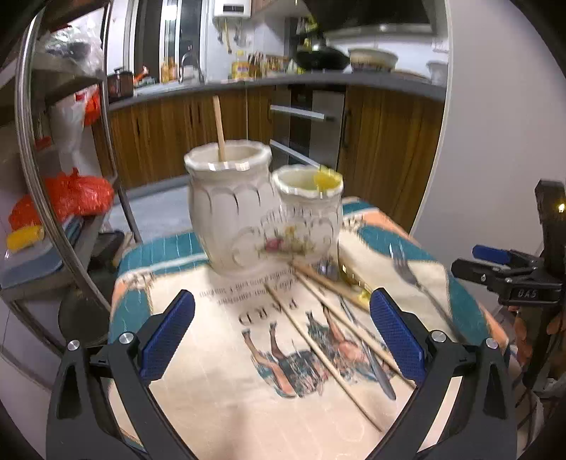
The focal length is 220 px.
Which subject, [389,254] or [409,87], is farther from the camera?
[409,87]

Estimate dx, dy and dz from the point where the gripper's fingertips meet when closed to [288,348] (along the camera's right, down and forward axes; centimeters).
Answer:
(0.7, 6.8, 4.3)

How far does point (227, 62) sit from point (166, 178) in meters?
1.26

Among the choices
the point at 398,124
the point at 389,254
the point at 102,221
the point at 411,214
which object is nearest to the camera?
the point at 389,254

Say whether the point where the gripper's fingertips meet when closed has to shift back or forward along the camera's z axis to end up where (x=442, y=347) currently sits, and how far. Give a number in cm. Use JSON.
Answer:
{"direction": "back", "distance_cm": 7.5}

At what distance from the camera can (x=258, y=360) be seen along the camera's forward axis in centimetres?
16.4

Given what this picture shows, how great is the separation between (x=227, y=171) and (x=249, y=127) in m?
1.57

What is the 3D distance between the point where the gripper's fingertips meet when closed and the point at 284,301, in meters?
0.10

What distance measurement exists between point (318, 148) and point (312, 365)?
87.6cm

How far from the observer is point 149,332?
0.07 metres

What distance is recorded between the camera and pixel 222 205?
181 mm

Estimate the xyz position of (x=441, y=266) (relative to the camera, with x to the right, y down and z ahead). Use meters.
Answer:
(0.238, 0.050, 0.255)

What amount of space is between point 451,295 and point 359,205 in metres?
0.23

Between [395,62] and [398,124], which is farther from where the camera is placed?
[395,62]

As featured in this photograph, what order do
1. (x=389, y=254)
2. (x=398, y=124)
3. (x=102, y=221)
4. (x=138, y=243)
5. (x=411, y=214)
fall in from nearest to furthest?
(x=389, y=254)
(x=102, y=221)
(x=398, y=124)
(x=411, y=214)
(x=138, y=243)

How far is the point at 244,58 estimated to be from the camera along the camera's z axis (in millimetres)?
1477

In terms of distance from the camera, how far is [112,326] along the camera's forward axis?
0.17m

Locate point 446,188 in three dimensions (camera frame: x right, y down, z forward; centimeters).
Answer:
(34.7, -9.3, 35.0)

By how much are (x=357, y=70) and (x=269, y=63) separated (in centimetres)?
110.8

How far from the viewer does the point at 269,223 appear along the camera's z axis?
0.21 metres

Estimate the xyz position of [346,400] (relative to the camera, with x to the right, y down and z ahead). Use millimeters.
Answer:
(53, 136, 131)

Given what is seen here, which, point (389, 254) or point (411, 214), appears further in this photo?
point (411, 214)

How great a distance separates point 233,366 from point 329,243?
163 millimetres

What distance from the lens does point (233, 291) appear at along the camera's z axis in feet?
0.74

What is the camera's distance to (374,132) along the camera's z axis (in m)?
0.59

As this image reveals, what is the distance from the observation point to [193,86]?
1.18 metres

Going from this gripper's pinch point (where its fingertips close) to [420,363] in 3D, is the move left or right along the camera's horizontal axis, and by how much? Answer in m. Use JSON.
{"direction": "right", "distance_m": 0.051}
